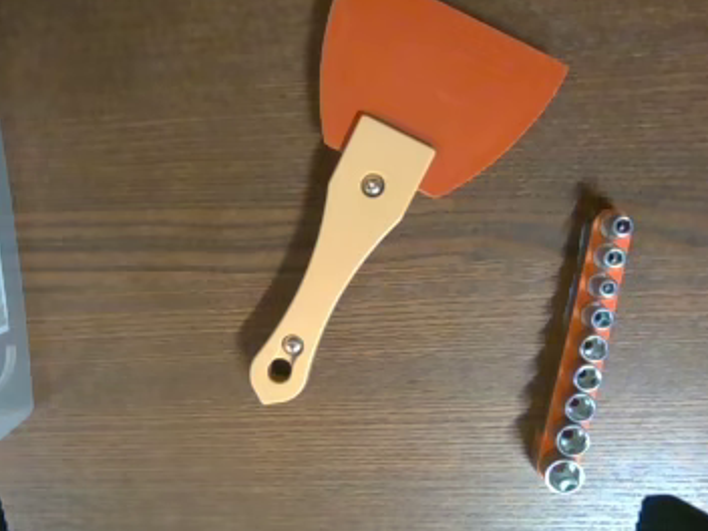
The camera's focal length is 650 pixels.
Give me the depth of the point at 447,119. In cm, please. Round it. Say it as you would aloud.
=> Twenty-seven centimetres.
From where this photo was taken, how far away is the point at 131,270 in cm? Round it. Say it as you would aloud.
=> Twenty-nine centimetres.
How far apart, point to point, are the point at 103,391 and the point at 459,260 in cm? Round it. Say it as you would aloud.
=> Eighteen centimetres.
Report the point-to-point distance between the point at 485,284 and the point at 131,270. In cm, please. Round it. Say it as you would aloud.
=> Sixteen centimetres.
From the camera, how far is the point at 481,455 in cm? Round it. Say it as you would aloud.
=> Thirty centimetres.
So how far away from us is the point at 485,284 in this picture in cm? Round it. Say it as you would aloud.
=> Twenty-nine centimetres.
